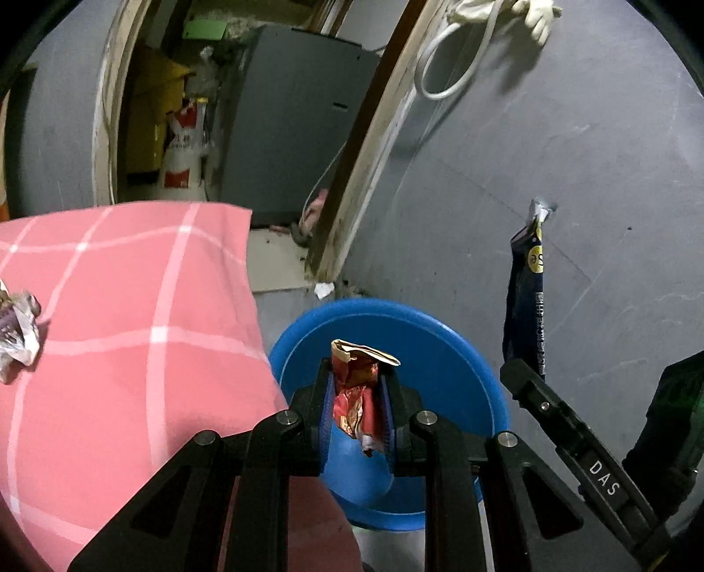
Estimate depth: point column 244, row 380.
That's 117 millimeters.
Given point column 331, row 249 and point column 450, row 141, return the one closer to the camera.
Point column 450, row 141.
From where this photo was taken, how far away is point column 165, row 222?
The camera is 175 millimeters from point column 165, row 222.
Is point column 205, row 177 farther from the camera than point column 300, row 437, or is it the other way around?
Point column 205, row 177.
